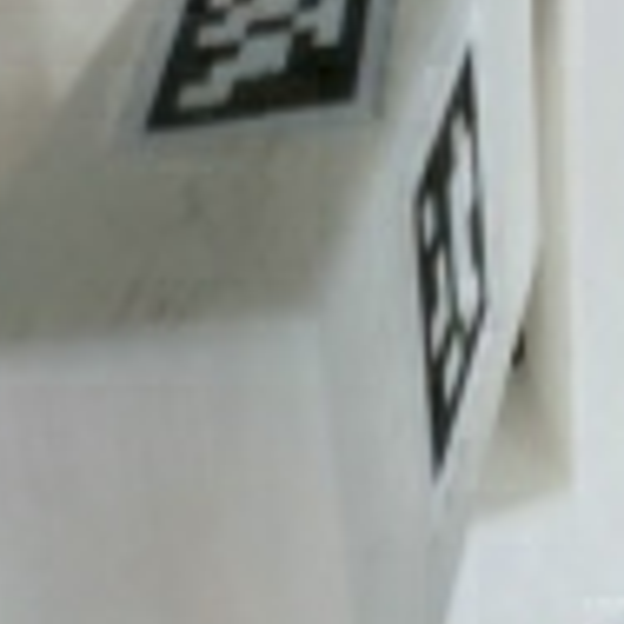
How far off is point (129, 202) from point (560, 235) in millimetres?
92

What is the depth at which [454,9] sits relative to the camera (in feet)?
0.35

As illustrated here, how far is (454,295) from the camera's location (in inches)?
4.34

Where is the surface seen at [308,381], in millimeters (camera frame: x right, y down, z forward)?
(0, 3, 81)

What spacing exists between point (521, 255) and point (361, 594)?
5.6 centimetres

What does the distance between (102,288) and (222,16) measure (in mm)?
29

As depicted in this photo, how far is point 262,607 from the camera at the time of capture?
0.289ft

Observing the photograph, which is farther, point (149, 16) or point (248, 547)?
point (149, 16)

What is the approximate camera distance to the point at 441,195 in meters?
0.10

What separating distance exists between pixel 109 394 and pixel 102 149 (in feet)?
0.06

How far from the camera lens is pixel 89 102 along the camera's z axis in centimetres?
10.4

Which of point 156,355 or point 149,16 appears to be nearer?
point 156,355

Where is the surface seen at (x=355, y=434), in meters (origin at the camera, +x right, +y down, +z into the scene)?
(0.004, 0.006, 0.086)

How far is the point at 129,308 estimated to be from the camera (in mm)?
84

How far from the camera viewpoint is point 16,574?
0.299 ft

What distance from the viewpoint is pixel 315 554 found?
86mm

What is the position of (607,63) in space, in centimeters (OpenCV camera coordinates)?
(4.6, -2.2, 15.9)

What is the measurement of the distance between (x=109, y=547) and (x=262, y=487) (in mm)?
14

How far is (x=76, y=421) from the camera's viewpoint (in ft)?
0.28

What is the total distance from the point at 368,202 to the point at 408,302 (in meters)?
0.01
